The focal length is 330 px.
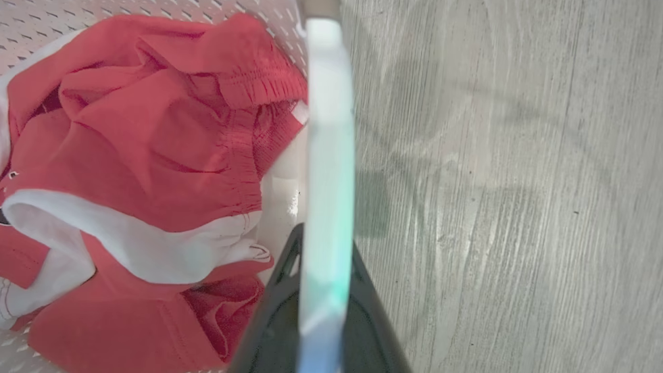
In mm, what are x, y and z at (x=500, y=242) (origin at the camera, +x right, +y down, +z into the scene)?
(116, 38, 235)

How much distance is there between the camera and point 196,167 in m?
0.172

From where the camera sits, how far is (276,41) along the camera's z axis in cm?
16.7

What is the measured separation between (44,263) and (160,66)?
136 mm

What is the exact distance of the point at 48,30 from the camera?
183mm

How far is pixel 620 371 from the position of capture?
0.239 m

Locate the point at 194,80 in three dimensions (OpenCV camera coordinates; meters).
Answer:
(-0.072, -0.055, 0.168)

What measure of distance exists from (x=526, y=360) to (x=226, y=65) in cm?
27.8

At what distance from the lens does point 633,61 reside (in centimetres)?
21.6

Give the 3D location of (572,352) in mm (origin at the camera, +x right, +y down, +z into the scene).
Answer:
(170, 117, 240)

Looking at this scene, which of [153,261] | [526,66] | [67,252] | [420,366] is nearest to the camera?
[153,261]

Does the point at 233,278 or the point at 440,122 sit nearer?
the point at 233,278

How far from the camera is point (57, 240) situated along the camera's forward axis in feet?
0.550

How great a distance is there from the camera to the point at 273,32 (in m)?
0.165

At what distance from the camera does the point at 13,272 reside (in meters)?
0.183

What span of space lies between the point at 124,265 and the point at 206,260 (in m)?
0.038

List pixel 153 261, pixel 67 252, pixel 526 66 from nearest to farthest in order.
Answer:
1. pixel 153 261
2. pixel 67 252
3. pixel 526 66

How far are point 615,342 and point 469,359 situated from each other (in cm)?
10.1

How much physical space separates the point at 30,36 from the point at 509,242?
1.096 feet

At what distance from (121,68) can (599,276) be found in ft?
1.064

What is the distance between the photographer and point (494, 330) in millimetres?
242

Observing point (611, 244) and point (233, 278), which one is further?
point (611, 244)

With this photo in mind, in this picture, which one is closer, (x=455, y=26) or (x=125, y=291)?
(x=125, y=291)
